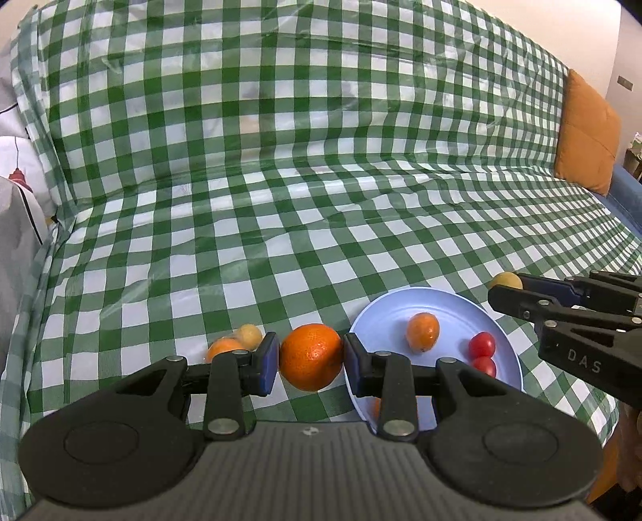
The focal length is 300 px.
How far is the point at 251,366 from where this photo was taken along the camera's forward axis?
102 mm

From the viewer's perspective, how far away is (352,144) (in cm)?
54.7

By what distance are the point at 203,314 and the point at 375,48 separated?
539 millimetres

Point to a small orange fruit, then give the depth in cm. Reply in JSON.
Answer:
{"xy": [422, 332], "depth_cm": 27.8}

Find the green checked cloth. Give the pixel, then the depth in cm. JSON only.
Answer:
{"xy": [281, 225], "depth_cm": 41.7}

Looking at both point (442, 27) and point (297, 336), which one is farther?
point (442, 27)

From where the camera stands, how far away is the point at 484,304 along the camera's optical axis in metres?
0.356

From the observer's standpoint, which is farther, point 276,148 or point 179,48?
point 276,148

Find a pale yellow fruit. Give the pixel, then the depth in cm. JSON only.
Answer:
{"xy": [250, 335], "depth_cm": 27.6}

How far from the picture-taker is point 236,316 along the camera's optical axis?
1.026 ft

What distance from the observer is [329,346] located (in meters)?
0.141

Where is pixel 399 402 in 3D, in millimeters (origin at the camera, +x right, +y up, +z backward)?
(22, -35, -70)

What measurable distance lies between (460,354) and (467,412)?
0.892 ft

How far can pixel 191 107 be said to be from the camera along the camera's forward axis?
39.8cm

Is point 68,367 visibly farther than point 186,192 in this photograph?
No

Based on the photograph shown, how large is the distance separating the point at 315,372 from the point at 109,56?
516mm

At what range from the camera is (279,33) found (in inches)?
14.55

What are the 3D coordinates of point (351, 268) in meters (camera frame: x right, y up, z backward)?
(0.047, -0.002, -0.371)

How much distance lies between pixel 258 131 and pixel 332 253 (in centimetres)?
25.9

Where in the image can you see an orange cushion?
[588, 132]

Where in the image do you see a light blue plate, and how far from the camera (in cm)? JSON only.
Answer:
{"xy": [385, 317], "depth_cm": 31.6}

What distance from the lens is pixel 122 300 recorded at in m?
0.295
